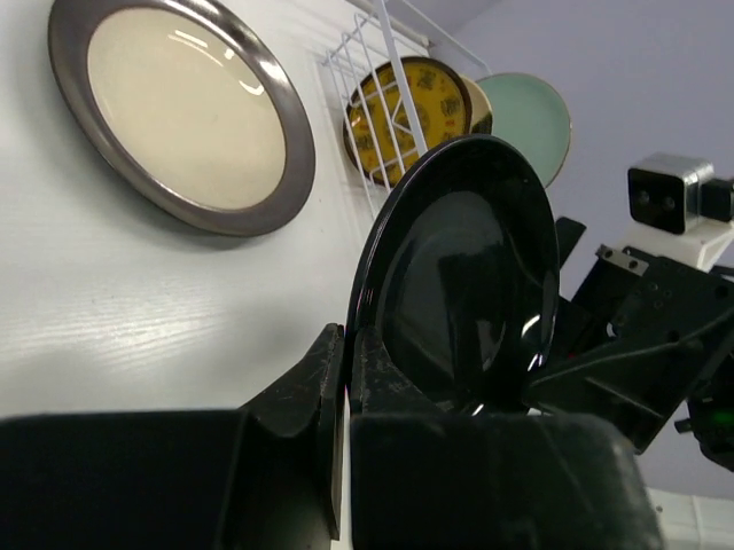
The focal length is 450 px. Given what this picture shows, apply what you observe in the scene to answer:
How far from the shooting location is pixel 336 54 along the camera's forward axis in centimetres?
57.2

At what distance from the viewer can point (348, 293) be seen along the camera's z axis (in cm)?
46.6

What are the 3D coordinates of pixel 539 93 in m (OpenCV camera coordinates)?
(0.238, -0.264, 0.625)

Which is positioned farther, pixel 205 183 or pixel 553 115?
pixel 553 115

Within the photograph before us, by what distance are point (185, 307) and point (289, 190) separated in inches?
5.69

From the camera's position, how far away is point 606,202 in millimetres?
747

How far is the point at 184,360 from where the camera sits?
31.0 centimetres

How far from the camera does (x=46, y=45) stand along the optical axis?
0.295 meters

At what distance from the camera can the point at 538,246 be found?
0.224m

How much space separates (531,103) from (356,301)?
607mm

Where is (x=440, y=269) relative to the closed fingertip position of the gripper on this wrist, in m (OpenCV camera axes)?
(0.036, -0.021, 0.042)

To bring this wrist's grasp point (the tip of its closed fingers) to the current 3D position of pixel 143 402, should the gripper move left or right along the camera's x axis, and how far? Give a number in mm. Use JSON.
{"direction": "left", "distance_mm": 138}

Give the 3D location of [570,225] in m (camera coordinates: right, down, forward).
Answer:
(0.138, -0.039, 0.308)

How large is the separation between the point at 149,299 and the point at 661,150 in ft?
2.469

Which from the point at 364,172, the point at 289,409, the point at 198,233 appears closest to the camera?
the point at 289,409

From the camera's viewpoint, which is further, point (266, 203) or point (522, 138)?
point (522, 138)

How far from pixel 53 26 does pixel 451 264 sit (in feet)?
0.941

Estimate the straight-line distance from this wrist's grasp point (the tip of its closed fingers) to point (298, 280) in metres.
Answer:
0.275

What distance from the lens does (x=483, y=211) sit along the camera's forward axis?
0.662 feet

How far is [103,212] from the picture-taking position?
0.967ft

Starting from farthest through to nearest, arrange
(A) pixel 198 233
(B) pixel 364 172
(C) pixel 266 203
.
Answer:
(B) pixel 364 172 → (C) pixel 266 203 → (A) pixel 198 233

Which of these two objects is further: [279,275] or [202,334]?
[279,275]

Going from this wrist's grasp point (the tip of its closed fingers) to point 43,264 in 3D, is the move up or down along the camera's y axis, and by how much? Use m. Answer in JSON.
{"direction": "up", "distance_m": 0.026}

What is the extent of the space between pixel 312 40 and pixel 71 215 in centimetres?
38.7

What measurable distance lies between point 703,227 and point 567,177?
548 mm

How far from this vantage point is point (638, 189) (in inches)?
11.18

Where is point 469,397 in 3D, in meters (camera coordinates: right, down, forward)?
(0.046, 0.054, 0.208)
